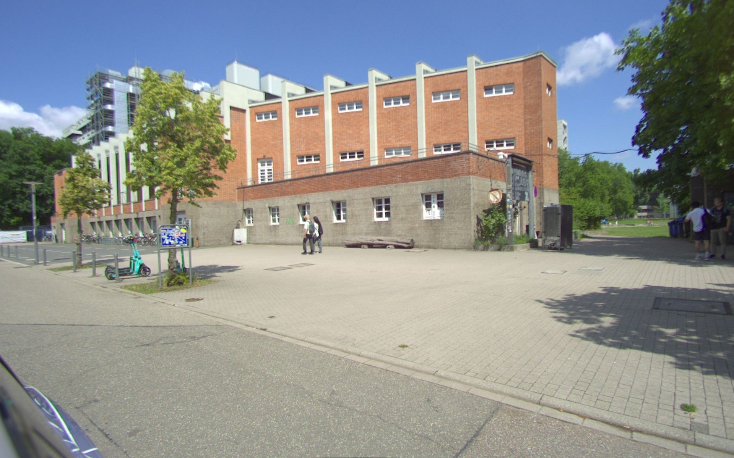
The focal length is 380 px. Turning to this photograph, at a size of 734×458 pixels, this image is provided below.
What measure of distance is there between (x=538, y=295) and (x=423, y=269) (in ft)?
15.2

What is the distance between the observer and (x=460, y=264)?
12152 millimetres

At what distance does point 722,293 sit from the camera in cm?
635

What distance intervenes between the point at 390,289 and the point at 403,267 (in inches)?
154

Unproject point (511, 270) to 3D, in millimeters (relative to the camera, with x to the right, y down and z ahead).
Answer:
(4019, 1122, 10231)

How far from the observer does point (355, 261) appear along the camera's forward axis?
14.4 m

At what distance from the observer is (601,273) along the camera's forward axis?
9.26m

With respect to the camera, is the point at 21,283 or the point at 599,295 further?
the point at 21,283

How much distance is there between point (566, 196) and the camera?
3186cm

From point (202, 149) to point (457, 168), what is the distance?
10.5 m

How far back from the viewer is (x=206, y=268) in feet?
46.3

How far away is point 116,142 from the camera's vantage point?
4271 cm

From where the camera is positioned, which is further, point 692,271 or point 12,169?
point 12,169

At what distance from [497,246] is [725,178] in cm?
977

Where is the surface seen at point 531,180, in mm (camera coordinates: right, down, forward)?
(7895, -2127, 17629)

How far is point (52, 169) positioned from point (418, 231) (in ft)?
259

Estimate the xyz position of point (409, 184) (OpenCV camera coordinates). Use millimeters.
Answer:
(2281, -2011, 18107)

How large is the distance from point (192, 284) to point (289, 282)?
8.54 feet

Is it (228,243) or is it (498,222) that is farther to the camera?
(228,243)

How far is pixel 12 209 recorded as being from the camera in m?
64.9

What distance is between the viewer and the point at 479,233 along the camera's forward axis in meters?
16.7

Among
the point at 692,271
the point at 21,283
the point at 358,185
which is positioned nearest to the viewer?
the point at 692,271

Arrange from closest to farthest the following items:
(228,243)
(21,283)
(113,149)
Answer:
(21,283), (228,243), (113,149)
